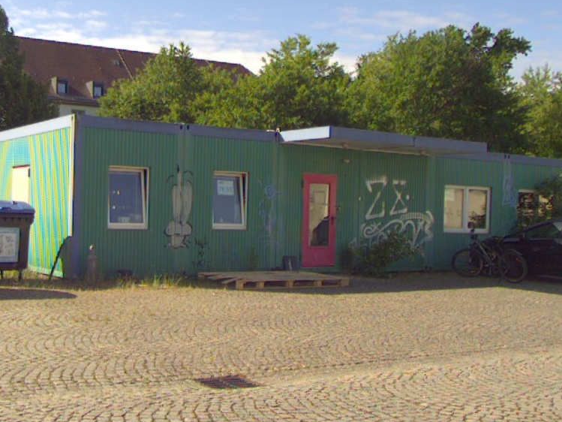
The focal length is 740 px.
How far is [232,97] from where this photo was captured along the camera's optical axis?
4257 centimetres

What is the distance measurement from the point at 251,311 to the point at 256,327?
1022 millimetres

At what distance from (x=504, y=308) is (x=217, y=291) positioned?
424cm

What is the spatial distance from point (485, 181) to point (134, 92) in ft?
153

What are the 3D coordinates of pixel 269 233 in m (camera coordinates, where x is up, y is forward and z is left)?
(-0.48, 16.39, 0.29)

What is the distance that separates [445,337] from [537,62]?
57.9 m

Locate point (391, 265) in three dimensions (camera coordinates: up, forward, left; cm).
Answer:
(-123, 1822, -246)

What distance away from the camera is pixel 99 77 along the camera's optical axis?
75.5m

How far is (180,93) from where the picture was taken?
61.3 metres

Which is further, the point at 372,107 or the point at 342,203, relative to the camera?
the point at 372,107

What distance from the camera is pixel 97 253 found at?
13.6 meters

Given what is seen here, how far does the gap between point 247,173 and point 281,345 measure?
26.9 ft

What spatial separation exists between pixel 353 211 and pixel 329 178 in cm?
107

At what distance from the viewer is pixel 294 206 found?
16.9 meters

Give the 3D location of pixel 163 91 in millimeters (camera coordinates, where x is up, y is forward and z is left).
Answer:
(9355, 59350, 9494)

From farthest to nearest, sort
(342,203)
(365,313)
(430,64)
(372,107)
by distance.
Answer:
(430,64), (372,107), (342,203), (365,313)

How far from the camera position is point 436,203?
20.0 m

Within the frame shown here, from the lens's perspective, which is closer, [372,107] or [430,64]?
[372,107]

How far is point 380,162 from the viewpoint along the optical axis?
61.1 ft

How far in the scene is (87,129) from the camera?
527 inches

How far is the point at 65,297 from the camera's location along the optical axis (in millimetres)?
10159

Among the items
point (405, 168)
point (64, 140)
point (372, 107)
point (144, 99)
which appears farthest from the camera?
point (144, 99)

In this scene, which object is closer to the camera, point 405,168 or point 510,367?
point 510,367
